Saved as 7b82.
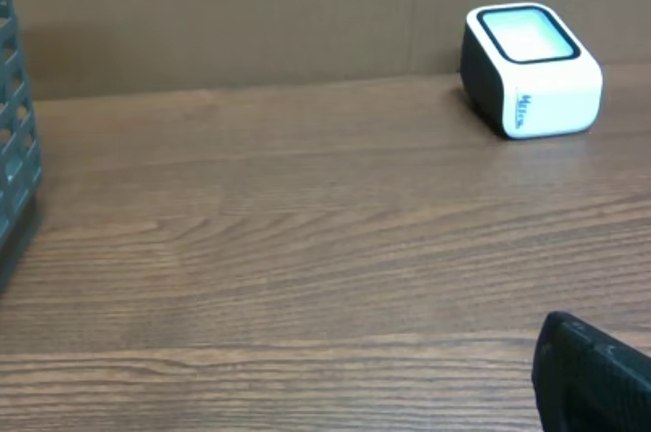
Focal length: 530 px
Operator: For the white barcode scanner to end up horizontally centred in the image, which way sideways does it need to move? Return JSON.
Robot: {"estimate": "left"}
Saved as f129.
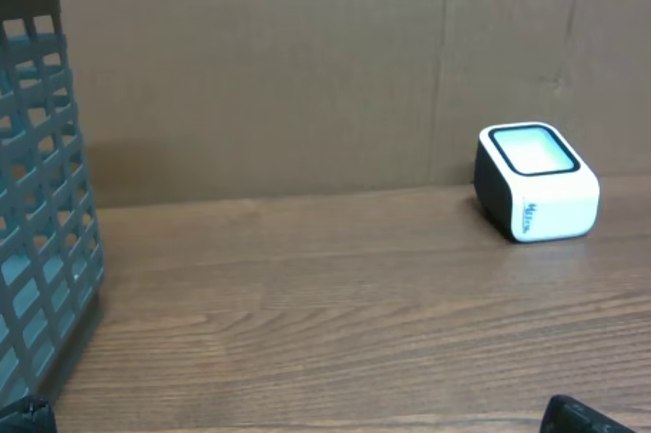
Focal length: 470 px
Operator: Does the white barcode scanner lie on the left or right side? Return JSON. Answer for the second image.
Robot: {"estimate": "right"}
